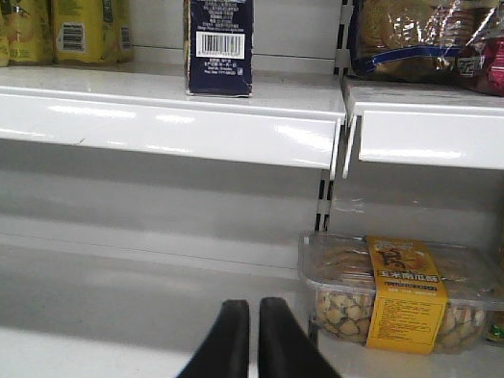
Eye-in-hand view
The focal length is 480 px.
1. Suppose the image is rotated so its right edge becomes the top edge. Would the tall snack pack be above or below the biscuit packet at (404, 40)?
A) above
B) below
B) below
2. Seen through the back of a slide of this image, which side holds the tall snack pack, right or left?
A) left
B) right
B) right
3. With the gripper at the image centre, which of its sides is less likely to bump the biscuit packet at (404, 40), left or right?
A) right
B) left
B) left
